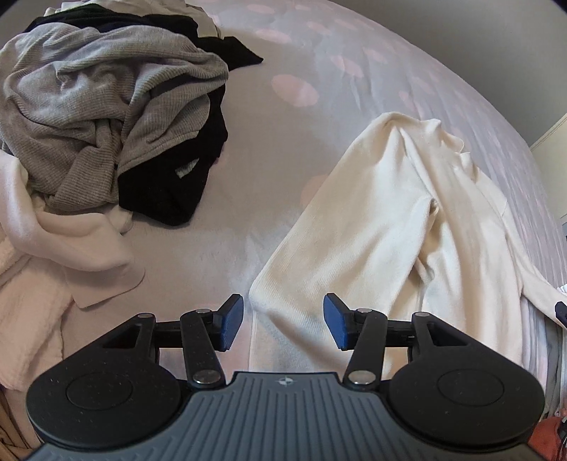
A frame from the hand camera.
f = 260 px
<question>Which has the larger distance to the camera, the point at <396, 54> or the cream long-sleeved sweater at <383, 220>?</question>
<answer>The point at <396, 54></answer>
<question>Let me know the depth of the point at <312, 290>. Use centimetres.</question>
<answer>22.2 centimetres</answer>
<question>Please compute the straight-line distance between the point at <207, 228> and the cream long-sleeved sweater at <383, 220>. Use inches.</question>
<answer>7.3 inches</answer>
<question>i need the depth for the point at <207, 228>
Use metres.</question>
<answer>0.215 metres</answer>
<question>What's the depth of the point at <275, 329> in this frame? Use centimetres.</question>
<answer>19.9 centimetres</answer>
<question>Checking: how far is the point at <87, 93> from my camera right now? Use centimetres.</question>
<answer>13.5 centimetres</answer>
